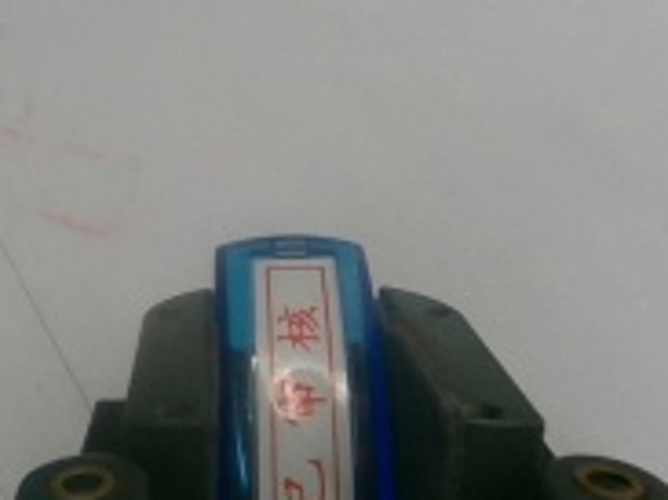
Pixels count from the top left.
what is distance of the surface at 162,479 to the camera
roughly 7.3 centimetres
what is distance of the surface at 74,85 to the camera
roughly 21.9 centimetres
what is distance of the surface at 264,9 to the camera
roughly 24.4 centimetres
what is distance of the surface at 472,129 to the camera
roughly 22.6 centimetres
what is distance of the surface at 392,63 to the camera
roughly 23.7 centimetres
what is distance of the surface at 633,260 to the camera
roughly 20.7 centimetres
